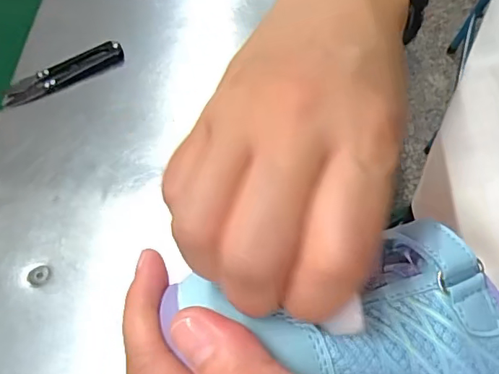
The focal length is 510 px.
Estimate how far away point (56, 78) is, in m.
0.405
